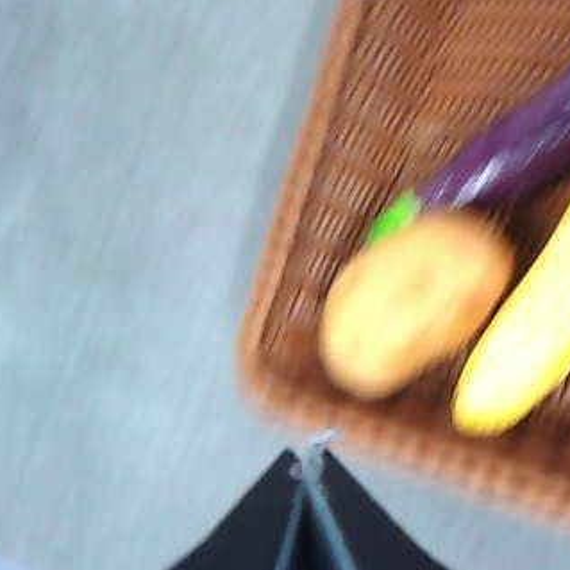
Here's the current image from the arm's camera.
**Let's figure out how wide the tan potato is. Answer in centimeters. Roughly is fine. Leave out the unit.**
6

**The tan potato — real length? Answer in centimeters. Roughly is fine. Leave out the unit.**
10

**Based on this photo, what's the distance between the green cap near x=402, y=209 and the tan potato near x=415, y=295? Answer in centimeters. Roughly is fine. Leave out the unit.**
6

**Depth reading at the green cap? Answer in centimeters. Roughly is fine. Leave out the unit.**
38

